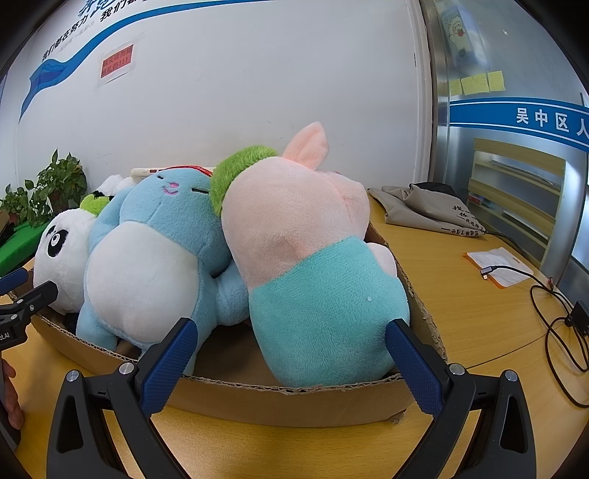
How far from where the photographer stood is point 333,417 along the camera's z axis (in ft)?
0.370

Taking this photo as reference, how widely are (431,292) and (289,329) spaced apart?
9.62 inches

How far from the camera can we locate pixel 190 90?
0.674 m

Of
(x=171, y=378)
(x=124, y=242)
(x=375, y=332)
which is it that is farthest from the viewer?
(x=124, y=242)

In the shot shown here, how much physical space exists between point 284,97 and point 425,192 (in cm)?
59.7

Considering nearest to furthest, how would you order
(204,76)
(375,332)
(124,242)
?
(375,332), (124,242), (204,76)

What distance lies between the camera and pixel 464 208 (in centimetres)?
52.5

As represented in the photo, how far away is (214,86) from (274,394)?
0.971 metres

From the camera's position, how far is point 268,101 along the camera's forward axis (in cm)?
70.7

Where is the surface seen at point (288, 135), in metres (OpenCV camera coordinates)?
(-0.006, -0.442, 0.770)

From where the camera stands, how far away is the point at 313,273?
0.117m

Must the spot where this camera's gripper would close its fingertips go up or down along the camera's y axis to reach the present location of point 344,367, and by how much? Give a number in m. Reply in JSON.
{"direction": "down", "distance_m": 0.024}

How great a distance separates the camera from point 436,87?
59.5 centimetres

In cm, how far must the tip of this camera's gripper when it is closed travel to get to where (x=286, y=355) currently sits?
2.4

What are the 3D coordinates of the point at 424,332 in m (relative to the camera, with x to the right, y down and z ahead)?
(0.084, 0.050, 0.118)

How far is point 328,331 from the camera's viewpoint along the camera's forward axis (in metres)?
0.109

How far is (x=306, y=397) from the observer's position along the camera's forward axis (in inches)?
3.74

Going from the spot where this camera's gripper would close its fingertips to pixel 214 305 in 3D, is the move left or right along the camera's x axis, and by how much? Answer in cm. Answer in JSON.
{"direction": "left", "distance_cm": 5.7}

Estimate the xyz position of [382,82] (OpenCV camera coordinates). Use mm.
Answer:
(358, -665, 641)

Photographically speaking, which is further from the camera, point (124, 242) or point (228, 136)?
point (228, 136)

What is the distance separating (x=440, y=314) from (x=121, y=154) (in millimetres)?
1267

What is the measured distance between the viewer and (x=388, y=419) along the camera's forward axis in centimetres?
12.6

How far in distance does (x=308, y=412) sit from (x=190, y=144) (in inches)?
37.78

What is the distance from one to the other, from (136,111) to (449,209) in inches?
50.08

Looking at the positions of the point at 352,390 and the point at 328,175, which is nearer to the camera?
the point at 352,390

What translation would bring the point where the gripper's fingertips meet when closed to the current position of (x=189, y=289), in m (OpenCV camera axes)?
(-0.069, -0.012, 0.012)

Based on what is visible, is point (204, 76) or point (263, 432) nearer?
point (263, 432)
